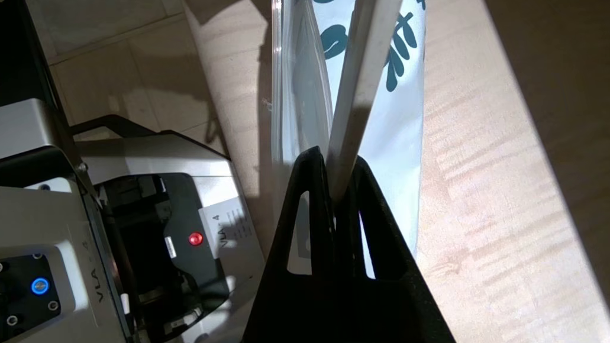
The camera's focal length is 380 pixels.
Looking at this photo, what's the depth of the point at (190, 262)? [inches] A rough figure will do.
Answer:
Around 29 in.
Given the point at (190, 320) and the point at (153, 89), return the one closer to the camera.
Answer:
That would be the point at (190, 320).
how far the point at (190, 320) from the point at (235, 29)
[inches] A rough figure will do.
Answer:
Looks like 27 in.
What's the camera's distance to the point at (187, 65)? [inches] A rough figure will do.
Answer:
The point at (187, 65) sits about 42 in away.
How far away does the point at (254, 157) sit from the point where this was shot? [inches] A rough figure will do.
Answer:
Looks like 10 in.
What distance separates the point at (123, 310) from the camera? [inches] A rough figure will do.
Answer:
Roughly 15 in from the viewpoint.
